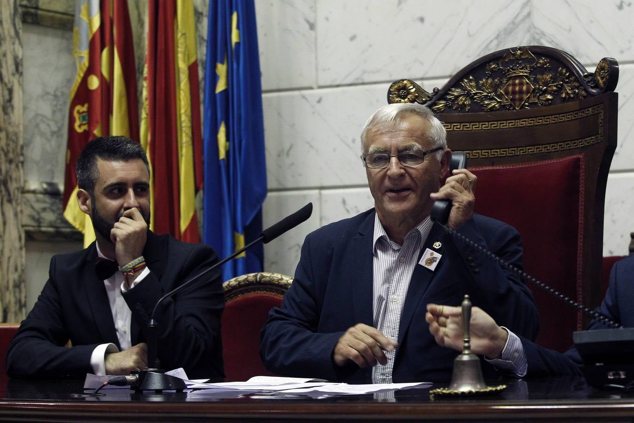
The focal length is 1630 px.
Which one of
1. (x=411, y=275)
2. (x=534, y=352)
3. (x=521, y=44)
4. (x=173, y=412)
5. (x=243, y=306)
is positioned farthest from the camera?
(x=521, y=44)

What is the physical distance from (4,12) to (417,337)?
444 cm

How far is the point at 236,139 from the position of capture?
26.8ft

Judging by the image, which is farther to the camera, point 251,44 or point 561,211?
point 251,44

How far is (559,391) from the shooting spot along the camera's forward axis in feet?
10.4

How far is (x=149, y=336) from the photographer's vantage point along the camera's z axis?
4.16 metres

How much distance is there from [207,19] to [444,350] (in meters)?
4.51

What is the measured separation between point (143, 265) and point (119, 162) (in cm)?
59

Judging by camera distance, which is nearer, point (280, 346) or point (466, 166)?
point (280, 346)

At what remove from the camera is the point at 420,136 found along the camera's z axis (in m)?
5.15

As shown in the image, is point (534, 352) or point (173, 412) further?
point (534, 352)

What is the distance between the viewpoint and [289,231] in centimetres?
873

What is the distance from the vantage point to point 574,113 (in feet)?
18.3

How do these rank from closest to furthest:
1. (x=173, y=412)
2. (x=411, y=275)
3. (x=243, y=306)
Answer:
(x=173, y=412)
(x=411, y=275)
(x=243, y=306)

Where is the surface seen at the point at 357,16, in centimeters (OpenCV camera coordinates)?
(21, -102, 853)

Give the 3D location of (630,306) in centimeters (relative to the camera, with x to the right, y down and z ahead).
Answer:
(83, 25, 432)

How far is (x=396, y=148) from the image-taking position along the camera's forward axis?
16.8ft

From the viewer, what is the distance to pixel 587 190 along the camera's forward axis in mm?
5457

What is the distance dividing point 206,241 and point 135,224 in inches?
103

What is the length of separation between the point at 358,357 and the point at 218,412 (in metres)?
1.14

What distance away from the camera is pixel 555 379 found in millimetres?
3887

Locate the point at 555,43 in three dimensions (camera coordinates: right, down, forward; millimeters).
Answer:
(1129, -796, 7742)

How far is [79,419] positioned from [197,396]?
0.28 meters
